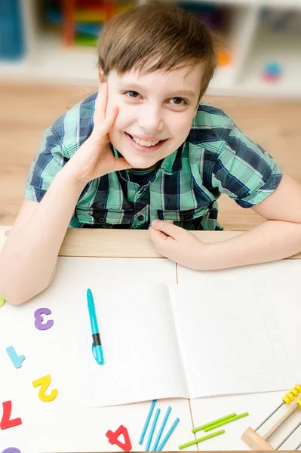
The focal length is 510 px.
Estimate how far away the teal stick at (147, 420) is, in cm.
64.9
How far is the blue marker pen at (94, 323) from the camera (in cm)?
72.2
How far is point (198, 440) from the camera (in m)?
0.644
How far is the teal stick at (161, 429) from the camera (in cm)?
64.6
